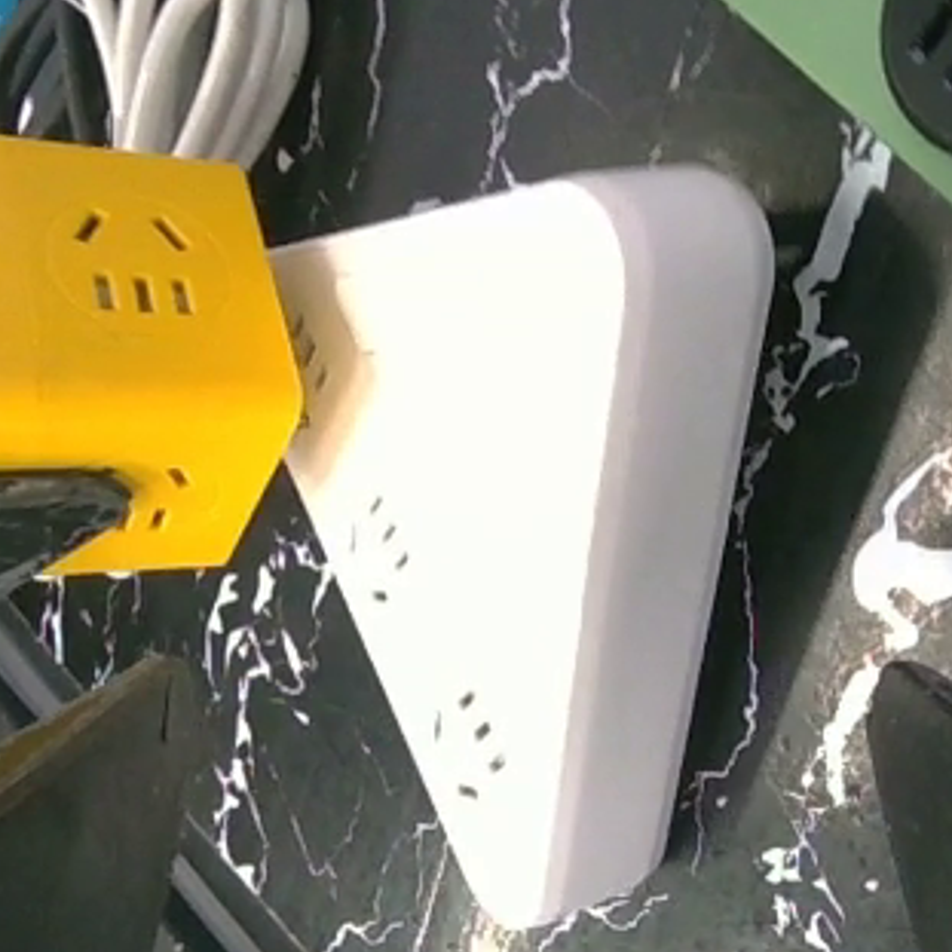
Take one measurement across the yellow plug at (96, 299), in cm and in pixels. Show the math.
Actual span ≈ 7.5 cm
Edges: (96, 148), (96, 570)
Span in the image = 570 - 148 = 422 px
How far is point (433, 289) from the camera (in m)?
0.195
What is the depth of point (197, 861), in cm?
36.5
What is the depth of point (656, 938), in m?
0.236
